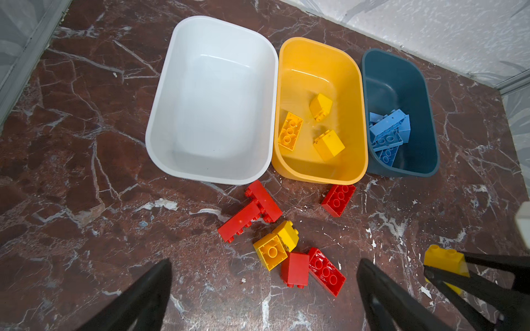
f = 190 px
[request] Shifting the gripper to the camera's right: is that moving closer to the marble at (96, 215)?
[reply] no
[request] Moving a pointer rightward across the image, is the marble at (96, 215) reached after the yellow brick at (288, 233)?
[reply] no
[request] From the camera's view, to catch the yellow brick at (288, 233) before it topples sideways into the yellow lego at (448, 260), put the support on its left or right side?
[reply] right
